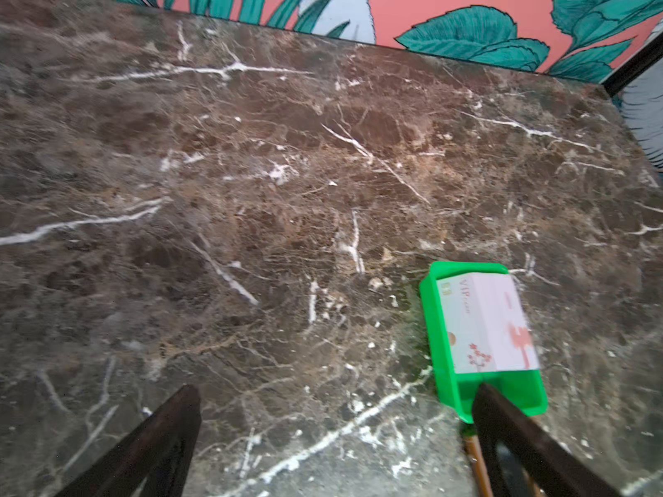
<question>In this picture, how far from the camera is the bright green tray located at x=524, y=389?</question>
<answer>Approximately 26.9 cm.</answer>
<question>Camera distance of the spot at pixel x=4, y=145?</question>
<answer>Approximately 26.2 cm.</answer>
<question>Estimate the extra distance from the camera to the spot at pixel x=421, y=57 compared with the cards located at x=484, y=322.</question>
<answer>Approximately 20.5 cm.</answer>
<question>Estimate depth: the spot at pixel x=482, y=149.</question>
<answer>Approximately 42.1 cm.</answer>
